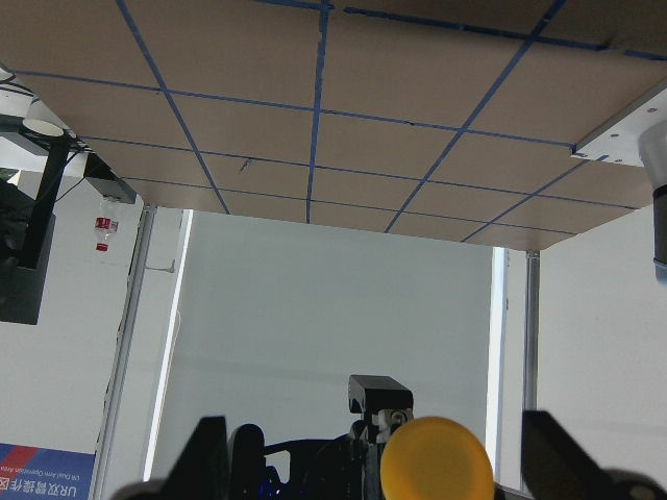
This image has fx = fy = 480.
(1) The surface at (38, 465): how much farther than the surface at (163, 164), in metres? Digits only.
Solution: 1.22
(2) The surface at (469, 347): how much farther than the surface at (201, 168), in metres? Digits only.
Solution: 1.52
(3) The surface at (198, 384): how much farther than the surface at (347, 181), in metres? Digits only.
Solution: 1.41
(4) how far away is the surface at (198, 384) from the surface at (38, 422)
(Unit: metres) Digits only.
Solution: 0.78
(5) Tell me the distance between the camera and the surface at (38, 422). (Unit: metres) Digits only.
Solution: 2.36
